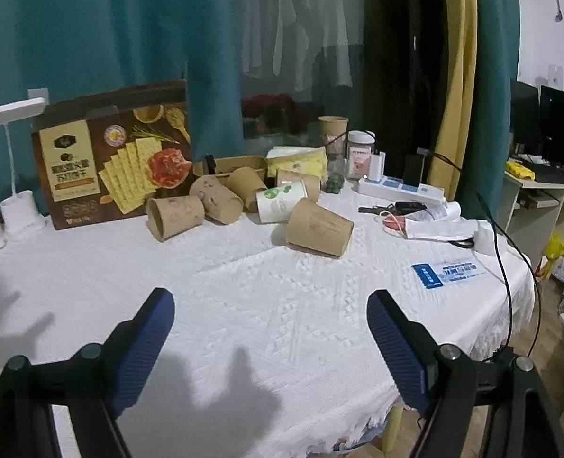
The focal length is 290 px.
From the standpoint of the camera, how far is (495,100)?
72.2 centimetres

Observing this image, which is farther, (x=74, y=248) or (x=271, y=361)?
(x=74, y=248)

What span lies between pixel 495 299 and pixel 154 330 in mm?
426

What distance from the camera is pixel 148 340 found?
0.086 m

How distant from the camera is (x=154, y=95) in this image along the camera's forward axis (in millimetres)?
466

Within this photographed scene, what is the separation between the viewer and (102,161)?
0.478 m

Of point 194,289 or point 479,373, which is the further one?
point 194,289

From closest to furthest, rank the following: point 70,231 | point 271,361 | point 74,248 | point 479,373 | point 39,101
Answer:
1. point 479,373
2. point 271,361
3. point 39,101
4. point 74,248
5. point 70,231

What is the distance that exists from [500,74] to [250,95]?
3.121 feet

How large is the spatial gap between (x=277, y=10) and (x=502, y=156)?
3.515 feet

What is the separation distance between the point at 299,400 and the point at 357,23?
1.461 m

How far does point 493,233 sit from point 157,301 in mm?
512

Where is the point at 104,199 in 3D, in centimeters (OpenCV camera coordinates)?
(-36.0, -5.5, 51.3)

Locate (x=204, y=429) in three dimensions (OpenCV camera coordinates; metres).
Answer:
(-0.065, 0.179, 0.206)

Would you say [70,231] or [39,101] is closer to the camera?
[39,101]

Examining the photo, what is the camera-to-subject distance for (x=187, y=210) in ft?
1.580

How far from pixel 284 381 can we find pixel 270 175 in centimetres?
45.1

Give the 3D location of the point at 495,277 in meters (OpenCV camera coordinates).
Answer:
(0.334, 0.080, 0.361)

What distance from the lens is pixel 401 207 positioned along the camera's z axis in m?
0.536

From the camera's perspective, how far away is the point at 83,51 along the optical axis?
17.17 inches

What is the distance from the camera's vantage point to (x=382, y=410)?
260 millimetres

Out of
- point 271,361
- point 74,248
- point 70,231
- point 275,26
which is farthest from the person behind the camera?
point 275,26

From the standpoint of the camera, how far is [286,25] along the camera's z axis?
3.416 feet
